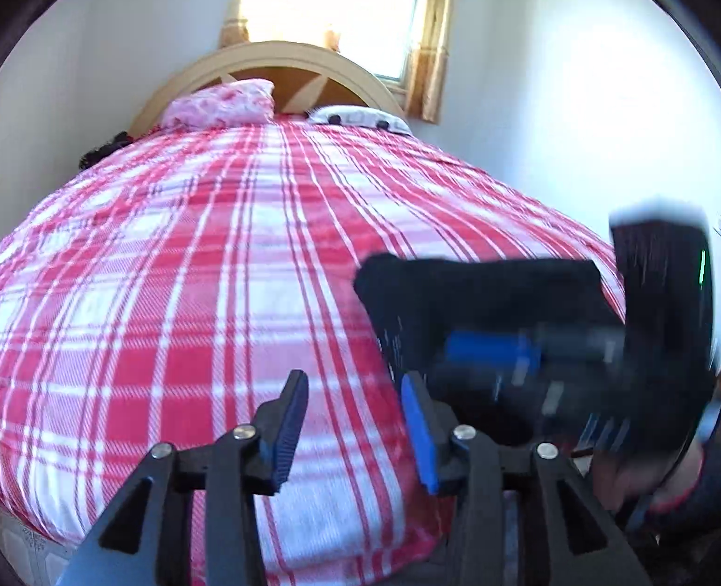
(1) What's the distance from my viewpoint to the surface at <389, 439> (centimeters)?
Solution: 15.1
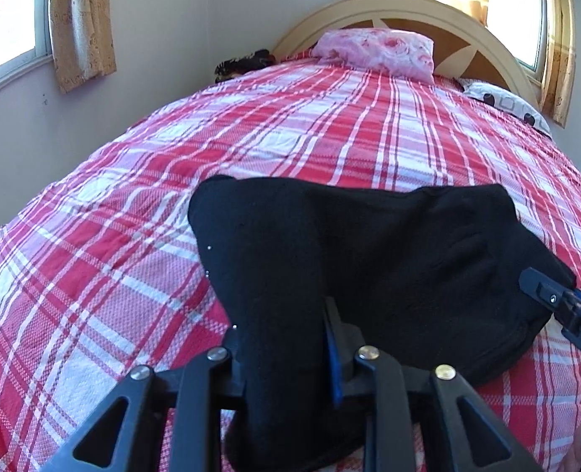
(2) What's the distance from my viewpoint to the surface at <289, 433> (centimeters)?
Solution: 6.8
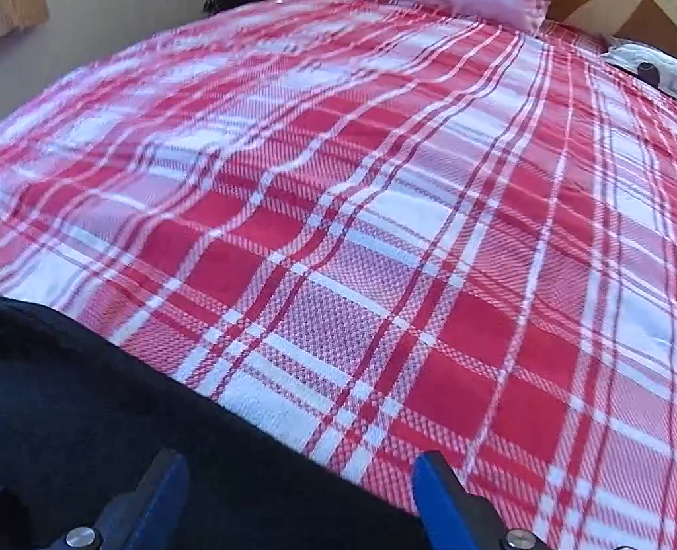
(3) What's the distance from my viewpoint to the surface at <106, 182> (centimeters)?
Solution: 26.8
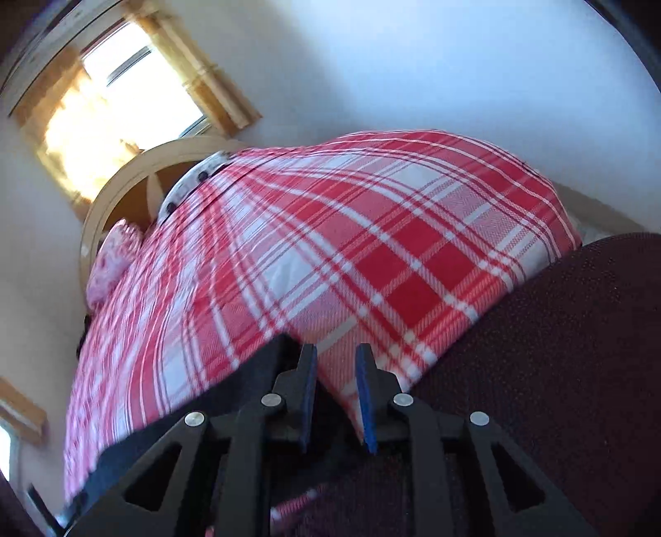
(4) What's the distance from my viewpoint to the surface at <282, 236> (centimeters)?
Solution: 26.8
